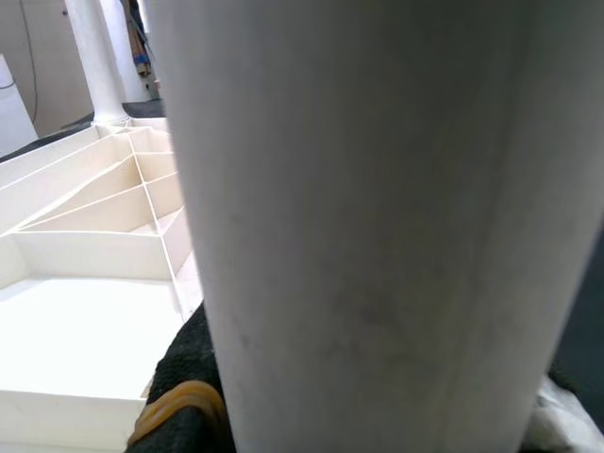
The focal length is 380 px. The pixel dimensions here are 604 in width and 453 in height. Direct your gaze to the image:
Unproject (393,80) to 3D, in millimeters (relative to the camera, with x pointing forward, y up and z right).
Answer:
(43, 16, 10)

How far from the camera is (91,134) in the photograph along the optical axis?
1.465 feet

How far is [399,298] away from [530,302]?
0.065 ft

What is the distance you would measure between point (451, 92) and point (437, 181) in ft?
0.033

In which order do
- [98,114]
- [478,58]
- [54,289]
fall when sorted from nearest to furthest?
[478,58]
[54,289]
[98,114]

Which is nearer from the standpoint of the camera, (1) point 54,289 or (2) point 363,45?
(2) point 363,45

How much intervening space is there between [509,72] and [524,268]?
26 mm

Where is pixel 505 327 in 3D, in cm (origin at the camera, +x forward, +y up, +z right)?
(5.5, -1.5, 2.9)

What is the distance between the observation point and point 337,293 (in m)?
0.052

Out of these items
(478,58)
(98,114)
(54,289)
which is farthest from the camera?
(98,114)

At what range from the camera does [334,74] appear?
1.70 inches

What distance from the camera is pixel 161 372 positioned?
0.216 feet

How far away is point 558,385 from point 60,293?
273 millimetres

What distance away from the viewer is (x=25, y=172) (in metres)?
0.342

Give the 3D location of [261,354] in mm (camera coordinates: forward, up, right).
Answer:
(60, -21, -6)

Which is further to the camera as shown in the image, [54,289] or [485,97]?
[54,289]

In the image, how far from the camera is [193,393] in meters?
0.064

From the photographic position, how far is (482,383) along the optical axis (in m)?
0.058

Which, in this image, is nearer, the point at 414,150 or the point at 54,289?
the point at 414,150

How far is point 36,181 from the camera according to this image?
1.053 ft

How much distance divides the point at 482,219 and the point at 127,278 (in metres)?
0.254

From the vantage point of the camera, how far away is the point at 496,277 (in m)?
0.051

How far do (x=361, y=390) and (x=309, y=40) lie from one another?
0.049 meters
